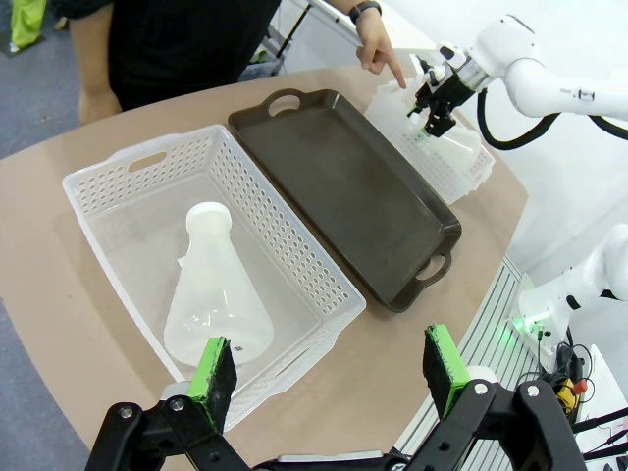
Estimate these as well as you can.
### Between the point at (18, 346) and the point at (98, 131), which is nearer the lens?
the point at (98, 131)

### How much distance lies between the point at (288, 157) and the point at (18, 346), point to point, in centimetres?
about 115.8 centimeters

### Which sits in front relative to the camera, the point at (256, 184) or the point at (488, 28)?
the point at (256, 184)

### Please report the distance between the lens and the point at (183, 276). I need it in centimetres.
about 32.4 centimeters

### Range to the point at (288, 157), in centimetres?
about 55.2 centimeters

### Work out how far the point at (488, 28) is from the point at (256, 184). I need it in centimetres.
about 51.4 centimeters

